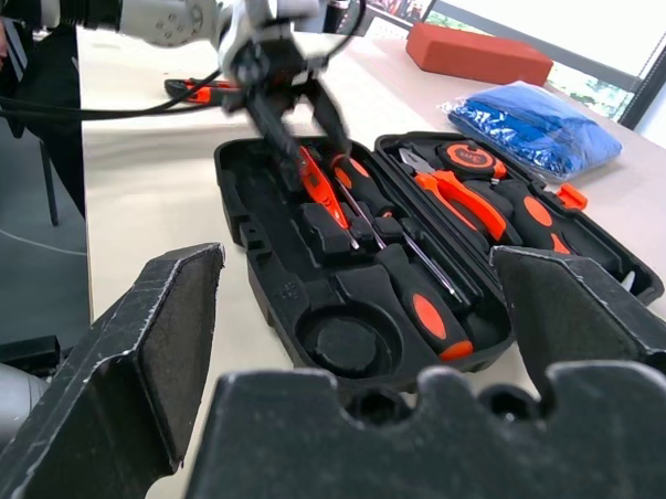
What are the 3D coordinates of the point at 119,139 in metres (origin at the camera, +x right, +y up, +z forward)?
(-0.186, 0.096, 0.375)

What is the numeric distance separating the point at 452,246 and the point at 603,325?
24.6 centimetres

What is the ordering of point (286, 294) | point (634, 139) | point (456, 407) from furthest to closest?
1. point (634, 139)
2. point (286, 294)
3. point (456, 407)

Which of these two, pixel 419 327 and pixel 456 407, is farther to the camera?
pixel 419 327

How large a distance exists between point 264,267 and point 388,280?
7.7 centimetres

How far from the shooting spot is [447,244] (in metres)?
0.31

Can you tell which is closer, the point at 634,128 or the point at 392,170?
the point at 392,170

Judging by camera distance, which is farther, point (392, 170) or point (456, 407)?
point (392, 170)

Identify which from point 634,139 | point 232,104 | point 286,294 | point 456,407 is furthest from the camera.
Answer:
point 634,139

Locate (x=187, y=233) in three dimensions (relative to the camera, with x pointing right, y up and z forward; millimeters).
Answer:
(-101, 11, 302)

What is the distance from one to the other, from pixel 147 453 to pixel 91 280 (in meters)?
0.22

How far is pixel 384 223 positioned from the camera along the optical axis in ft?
1.05

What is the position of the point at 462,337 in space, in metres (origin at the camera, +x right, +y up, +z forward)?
(0.074, -0.050, 0.249)

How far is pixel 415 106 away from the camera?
1.939 feet

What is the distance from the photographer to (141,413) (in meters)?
0.06

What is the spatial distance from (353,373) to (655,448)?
19.1cm

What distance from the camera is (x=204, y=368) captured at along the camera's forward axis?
84mm

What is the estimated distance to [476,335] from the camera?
263mm

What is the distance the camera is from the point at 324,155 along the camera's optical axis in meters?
0.38

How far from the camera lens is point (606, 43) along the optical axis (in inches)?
31.17

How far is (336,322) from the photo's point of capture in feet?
0.81

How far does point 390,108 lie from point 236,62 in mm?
288

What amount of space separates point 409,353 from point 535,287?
15.8 cm
